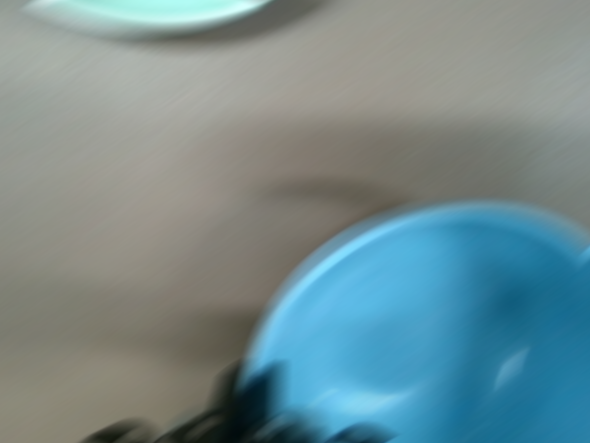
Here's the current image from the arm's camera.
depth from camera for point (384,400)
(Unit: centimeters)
19.4 cm
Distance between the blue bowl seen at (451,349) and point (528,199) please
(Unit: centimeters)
7.3 cm
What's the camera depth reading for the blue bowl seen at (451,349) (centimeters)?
18.8 cm
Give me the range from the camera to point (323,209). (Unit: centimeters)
19.9 cm
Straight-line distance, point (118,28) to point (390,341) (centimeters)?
16.9 cm
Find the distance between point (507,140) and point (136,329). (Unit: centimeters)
18.6 cm
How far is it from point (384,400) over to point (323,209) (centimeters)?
8.6 cm
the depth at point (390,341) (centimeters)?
18.9 cm
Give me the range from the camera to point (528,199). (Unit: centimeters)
19.8 cm
